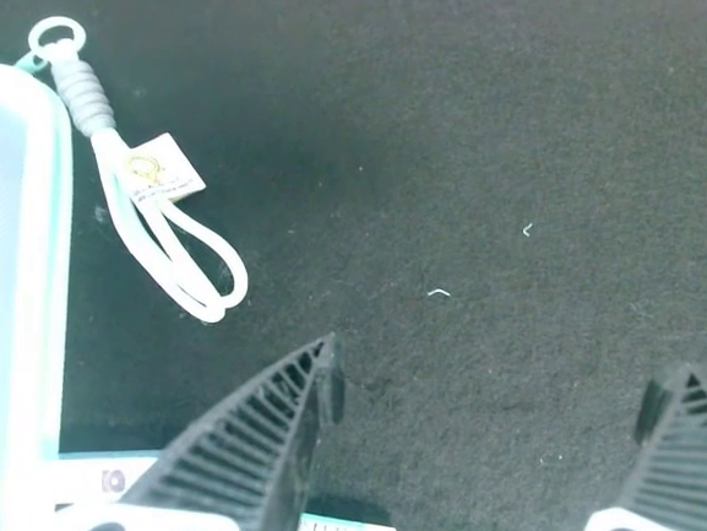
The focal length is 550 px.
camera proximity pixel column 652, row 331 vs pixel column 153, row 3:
pixel column 652, row 331
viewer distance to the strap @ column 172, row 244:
245 mm
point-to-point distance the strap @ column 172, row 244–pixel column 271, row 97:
79 mm
